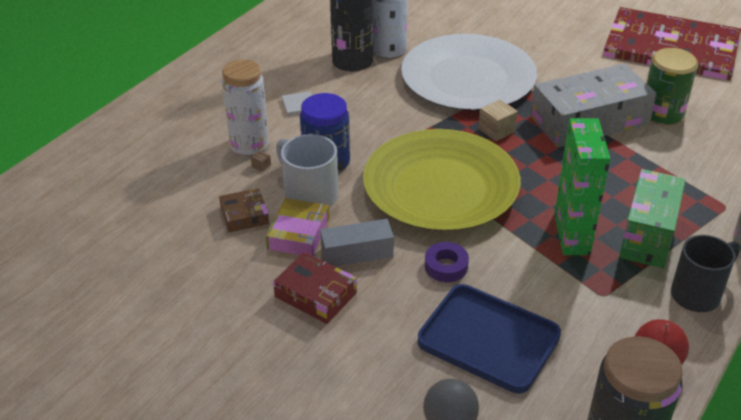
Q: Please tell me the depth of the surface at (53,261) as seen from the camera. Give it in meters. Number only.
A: 1.38
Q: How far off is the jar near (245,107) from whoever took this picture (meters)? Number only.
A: 1.49
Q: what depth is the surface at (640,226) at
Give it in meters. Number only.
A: 1.32
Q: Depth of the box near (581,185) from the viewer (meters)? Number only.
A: 1.29
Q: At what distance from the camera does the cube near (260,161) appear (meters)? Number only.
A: 1.51
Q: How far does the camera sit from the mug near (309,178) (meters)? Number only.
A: 1.41
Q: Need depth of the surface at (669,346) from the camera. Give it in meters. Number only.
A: 1.18
